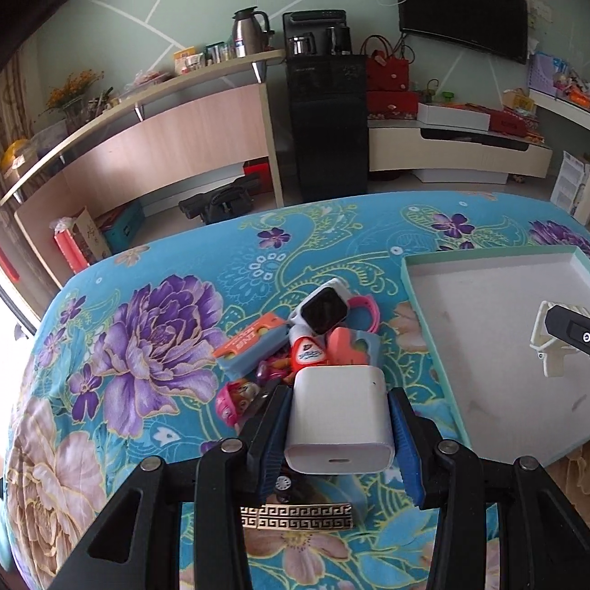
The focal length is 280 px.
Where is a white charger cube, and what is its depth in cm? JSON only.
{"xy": [340, 431], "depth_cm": 9.7}
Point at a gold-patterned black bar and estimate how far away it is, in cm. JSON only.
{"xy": [272, 517], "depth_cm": 14.8}
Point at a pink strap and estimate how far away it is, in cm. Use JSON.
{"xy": [366, 302], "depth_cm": 27.0}
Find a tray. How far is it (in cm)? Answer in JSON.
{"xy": [476, 302], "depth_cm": 26.8}
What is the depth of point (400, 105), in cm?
107.7
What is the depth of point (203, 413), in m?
0.210
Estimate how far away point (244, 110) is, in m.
0.949
